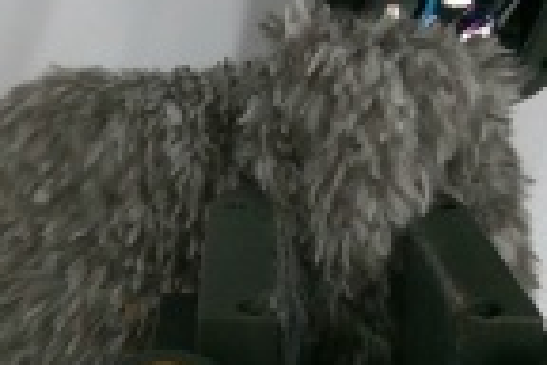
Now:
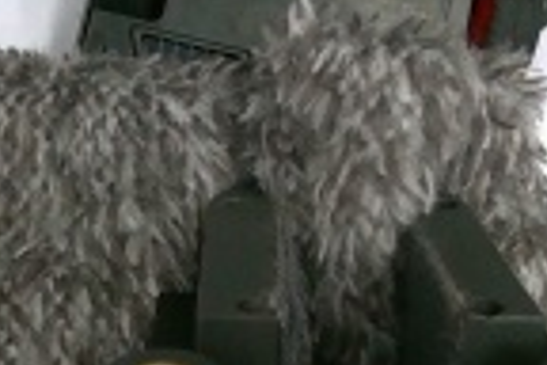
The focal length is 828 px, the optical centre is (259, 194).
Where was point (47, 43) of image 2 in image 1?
hidden
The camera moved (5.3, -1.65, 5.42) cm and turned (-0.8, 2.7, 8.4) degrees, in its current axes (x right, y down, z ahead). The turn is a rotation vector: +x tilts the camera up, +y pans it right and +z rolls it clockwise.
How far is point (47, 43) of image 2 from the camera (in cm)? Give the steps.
In image 1: hidden, so can't triangulate
Depth ≈ 15.5 cm
